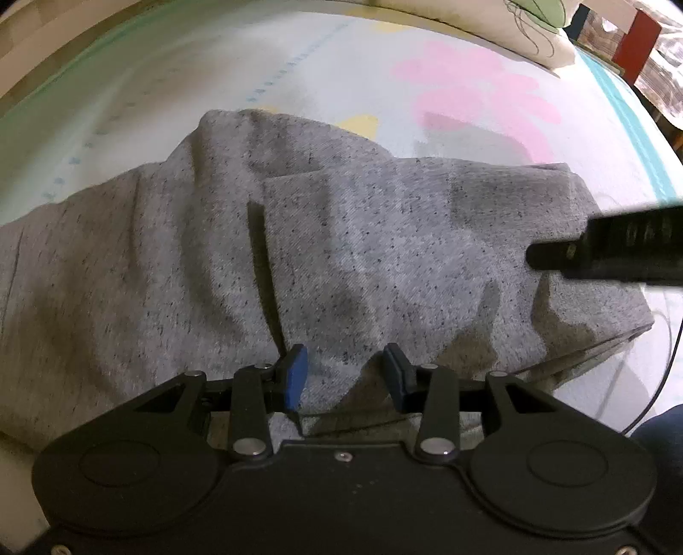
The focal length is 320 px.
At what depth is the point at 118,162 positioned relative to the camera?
0.706 feet

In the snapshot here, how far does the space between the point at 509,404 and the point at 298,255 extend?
11.5cm

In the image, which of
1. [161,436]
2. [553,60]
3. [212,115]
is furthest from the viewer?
[553,60]

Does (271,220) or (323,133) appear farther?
(323,133)

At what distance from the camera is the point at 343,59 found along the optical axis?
1.071 feet

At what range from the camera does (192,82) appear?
11.10 inches

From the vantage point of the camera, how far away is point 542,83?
40.1cm

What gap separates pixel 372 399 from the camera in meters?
0.138

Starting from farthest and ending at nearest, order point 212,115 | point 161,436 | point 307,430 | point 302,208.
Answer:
point 212,115
point 302,208
point 307,430
point 161,436

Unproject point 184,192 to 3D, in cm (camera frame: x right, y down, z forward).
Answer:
(-10.3, -5.7, 17.0)

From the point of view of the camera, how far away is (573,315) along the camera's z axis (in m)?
0.168

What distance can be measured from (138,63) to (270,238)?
1.501 feet

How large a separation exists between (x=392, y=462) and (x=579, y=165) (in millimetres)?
398

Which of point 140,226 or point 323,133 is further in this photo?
point 323,133

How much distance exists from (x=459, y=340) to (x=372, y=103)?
0.804 ft

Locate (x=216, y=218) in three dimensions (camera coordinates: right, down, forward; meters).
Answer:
(-0.074, -0.036, 0.161)

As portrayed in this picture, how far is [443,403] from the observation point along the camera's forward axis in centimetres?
7.6

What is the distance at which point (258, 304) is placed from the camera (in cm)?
15.1

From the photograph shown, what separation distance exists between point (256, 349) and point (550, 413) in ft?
0.408

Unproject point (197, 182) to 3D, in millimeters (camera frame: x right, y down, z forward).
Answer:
(-95, -62, 172)

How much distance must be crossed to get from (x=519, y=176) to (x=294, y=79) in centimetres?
25.3

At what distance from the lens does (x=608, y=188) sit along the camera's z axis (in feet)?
0.930
